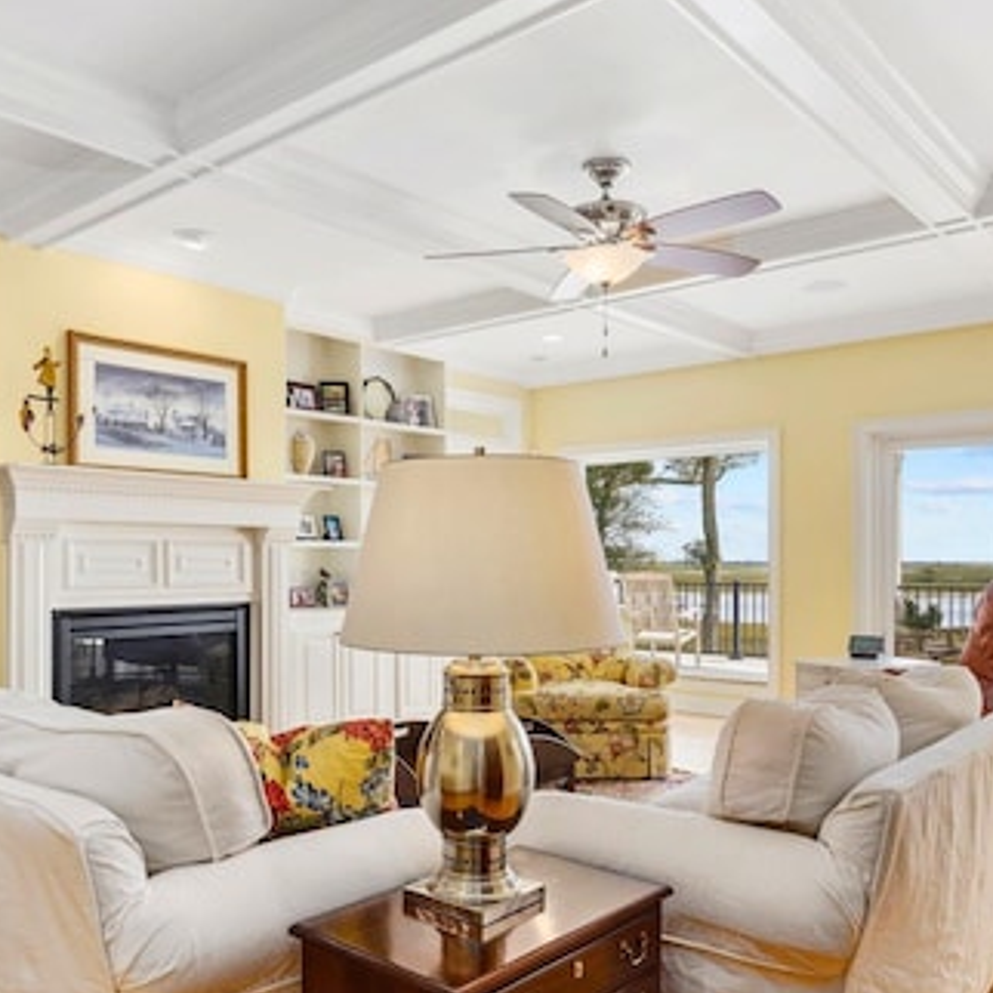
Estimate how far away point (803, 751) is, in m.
1.978
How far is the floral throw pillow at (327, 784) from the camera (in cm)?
203.9
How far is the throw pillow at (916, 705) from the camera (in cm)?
248.8
